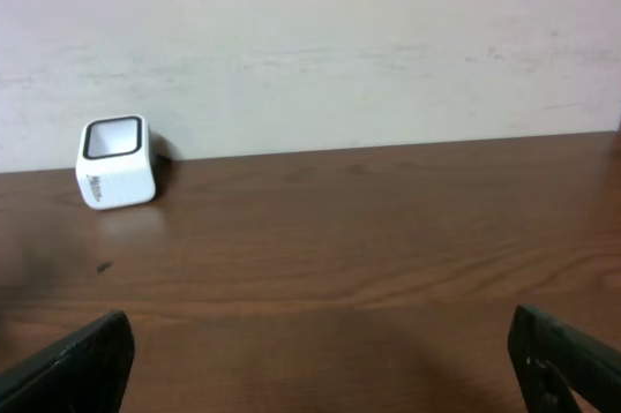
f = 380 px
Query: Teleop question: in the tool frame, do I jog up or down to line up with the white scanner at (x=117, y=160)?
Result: Go down.
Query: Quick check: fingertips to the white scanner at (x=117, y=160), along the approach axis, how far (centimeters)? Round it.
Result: About 37 cm along the axis.
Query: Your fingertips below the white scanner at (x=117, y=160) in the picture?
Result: Yes.
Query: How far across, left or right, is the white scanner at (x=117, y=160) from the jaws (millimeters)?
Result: That's 246 mm left.
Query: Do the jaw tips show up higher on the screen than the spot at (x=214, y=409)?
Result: Yes.
